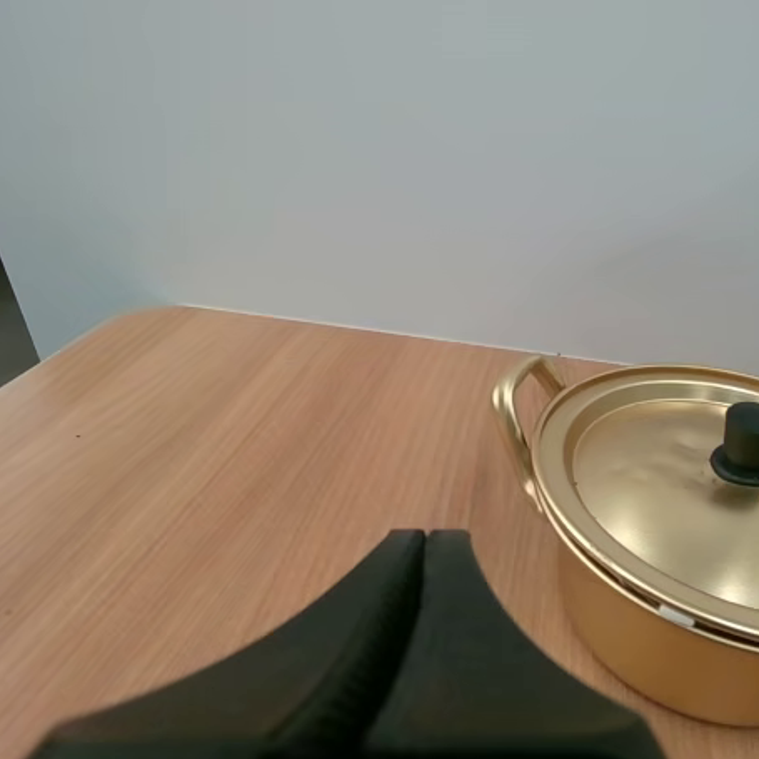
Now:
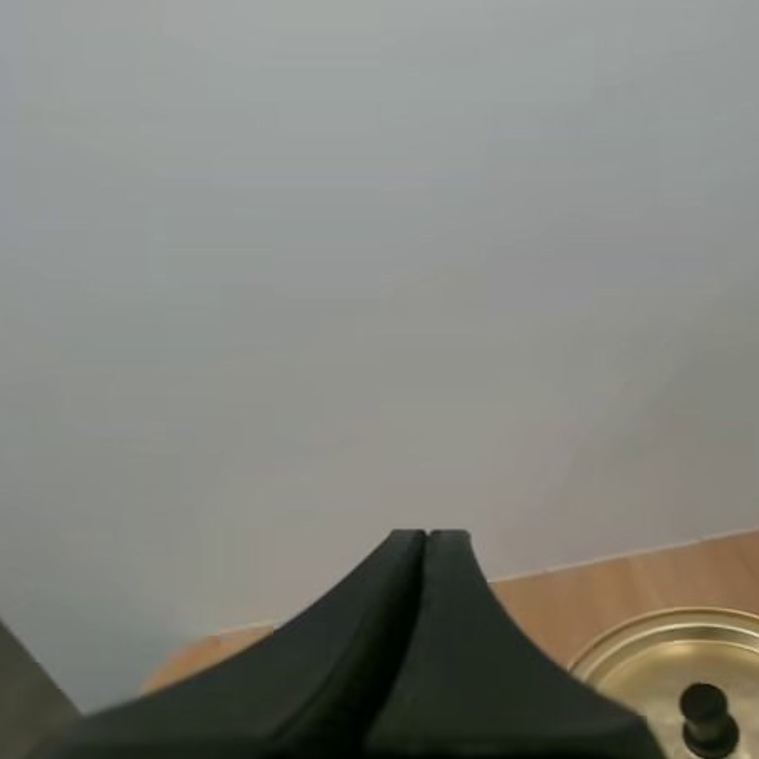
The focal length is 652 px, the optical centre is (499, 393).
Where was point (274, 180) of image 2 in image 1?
out of view
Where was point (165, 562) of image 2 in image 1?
[172, 193]
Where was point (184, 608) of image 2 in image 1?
[175, 258]
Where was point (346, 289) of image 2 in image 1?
out of view
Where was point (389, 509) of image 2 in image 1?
[431, 214]
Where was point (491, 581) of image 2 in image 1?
[507, 346]
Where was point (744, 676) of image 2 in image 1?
out of view
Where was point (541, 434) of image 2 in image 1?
[629, 179]
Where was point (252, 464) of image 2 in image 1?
[302, 99]
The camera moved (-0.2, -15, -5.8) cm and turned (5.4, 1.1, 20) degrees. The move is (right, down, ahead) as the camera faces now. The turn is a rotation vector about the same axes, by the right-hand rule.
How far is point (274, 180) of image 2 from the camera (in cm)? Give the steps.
Same point in image 1: out of view, so can't triangulate
Estimated depth ~ 39.5 cm
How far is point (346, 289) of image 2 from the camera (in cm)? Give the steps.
Same point in image 1: out of view, so can't triangulate
Estimated depth ~ 42.9 cm
